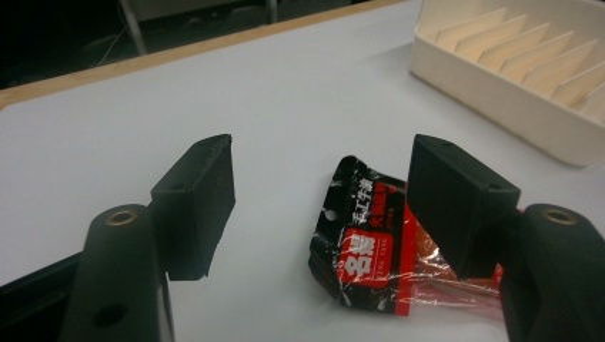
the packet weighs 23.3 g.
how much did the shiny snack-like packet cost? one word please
unknown
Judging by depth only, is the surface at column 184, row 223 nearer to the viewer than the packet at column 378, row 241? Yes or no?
Yes.
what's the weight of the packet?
the packet weighs 23.3 g.
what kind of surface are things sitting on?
they're on a white tabletop with a wood-coloured edge.
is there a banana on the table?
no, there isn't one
